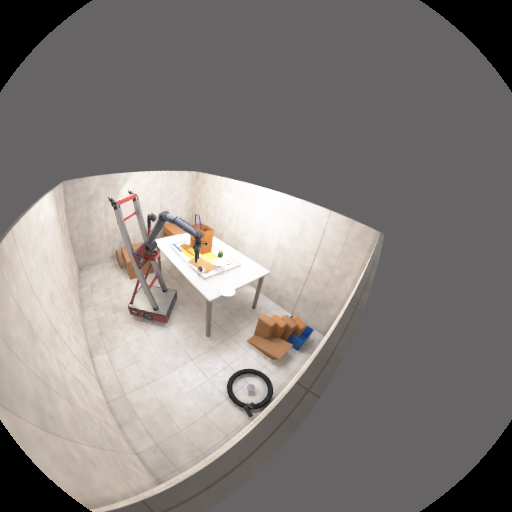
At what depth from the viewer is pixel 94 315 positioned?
177.5 centimetres

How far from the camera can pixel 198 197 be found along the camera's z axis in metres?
3.75

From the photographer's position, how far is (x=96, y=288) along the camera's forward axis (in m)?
2.19

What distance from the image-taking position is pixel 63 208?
1.70 m

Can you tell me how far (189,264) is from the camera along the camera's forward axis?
7.016ft

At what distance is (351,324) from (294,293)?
2344 mm

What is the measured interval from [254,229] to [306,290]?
4.073ft

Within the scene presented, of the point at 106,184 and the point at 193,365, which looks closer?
the point at 193,365

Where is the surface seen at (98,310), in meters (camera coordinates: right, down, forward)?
(-2.279, 0.788, 1.874)

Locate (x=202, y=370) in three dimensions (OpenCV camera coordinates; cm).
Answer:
(-58.9, 126.2, 168.7)

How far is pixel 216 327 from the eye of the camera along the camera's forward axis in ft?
7.51

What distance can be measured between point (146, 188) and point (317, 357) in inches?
149.80

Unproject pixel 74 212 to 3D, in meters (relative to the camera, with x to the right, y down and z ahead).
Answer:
(-3.160, -0.757, 2.000)

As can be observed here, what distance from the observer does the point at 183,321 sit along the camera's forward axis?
2.24 meters

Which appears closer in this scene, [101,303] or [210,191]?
[101,303]

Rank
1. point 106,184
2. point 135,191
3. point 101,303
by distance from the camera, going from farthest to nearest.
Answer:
point 135,191, point 106,184, point 101,303

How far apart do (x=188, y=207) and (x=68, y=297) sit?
3.15 metres

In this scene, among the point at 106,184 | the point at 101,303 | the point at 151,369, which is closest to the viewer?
the point at 151,369

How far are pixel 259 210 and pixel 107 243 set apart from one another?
3.00 meters

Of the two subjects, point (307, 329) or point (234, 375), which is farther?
point (307, 329)

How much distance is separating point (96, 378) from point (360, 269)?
3277 millimetres

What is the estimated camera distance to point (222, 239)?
11.490 ft

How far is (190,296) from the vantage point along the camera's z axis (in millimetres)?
2698
